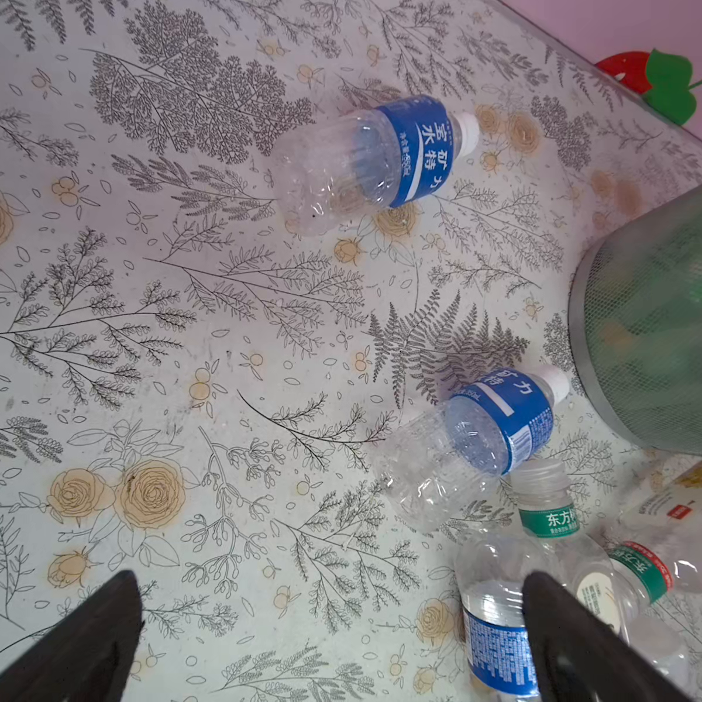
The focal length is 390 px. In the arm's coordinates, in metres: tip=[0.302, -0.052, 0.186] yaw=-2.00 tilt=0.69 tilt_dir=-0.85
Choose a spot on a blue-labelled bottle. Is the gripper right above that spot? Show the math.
Blue-labelled bottle: pixel (364, 162)
Spot straight below the gripper: (244, 493)
Offset right in the picture: about 0.062 m
Offset up in the picture: about 0.197 m
Picture right, in the arm's axes = (cos(yaw), sin(yaw)) = (cos(-2.00), sin(-2.00)) = (-0.416, -0.909)
Picture up, in the arm's axes = (-sin(yaw), cos(yaw)) = (0.909, -0.416)
Move = offset right * picture right + offset up * picture up = 0.062 * (-0.416, -0.909) + 0.197 * (0.909, -0.416) = (0.153, -0.138) m
Target = tip + move = (0.302, -0.052) + (0.153, -0.138) = (0.455, -0.190) m
Length of the move = sqrt(0.153^2 + (-0.138)^2) = 0.206 m
Lined up (within 0.02 m)? 0.206 >= 0.02, so no
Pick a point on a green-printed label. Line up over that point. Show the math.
Green-printed label: pixel (547, 522)
Spot straight below the gripper: (244, 493)
Offset right in the picture: about 0.219 m
Offset up in the picture: about -0.025 m
Picture right, in the arm's axes = (cos(yaw), sin(yaw)) = (cos(-2.00), sin(-2.00)) = (-0.416, -0.909)
Picture up, in the arm's axes = (-sin(yaw), cos(yaw)) = (0.909, -0.416)
Move = offset right * picture right + offset up * picture up = 0.219 * (-0.416, -0.909) + (-0.025) * (0.909, -0.416) = (-0.114, -0.189) m
Target = tip + move = (0.302, -0.052) + (-0.114, -0.189) = (0.188, -0.241) m
Length of the move = sqrt((-0.114)^2 + (-0.189)^2) = 0.221 m
Already lined up (within 0.02 m)? 0.221 >= 0.02, so no
